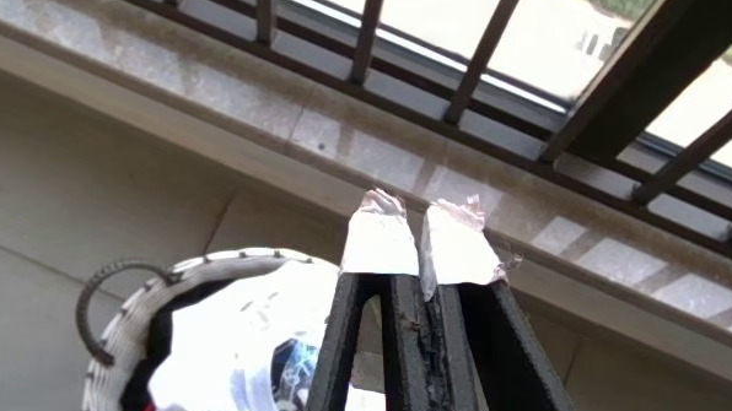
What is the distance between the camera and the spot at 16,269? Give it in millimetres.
1036 mm
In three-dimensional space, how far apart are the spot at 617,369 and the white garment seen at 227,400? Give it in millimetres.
645 mm
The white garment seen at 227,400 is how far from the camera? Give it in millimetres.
676 mm
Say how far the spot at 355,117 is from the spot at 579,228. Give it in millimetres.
278 mm
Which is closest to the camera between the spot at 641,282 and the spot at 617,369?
the spot at 641,282
